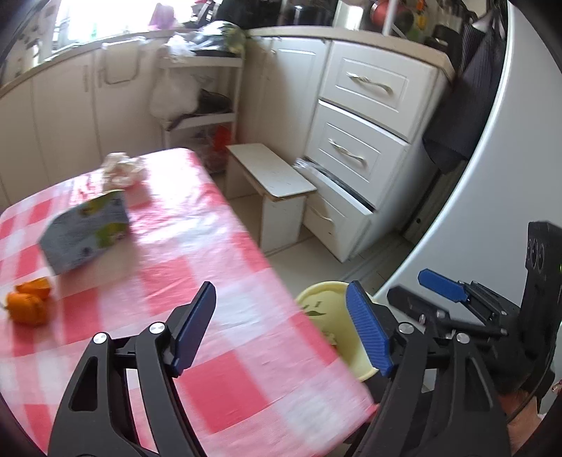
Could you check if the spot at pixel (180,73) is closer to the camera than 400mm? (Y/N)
N
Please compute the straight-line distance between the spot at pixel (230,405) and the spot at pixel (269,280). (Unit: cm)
12
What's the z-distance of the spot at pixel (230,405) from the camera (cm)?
12
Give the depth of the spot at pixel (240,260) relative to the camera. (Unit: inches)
9
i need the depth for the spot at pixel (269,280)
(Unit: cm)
21
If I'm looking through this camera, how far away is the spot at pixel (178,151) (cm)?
36
